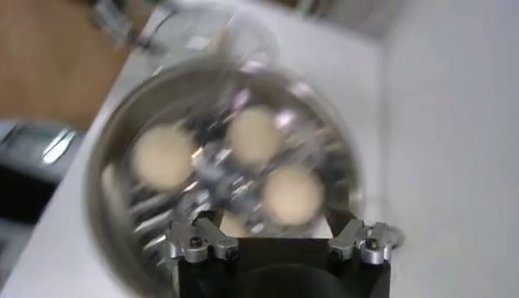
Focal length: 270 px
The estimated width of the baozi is 2.7 inches.
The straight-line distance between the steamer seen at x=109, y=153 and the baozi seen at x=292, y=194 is 8.3 inches.
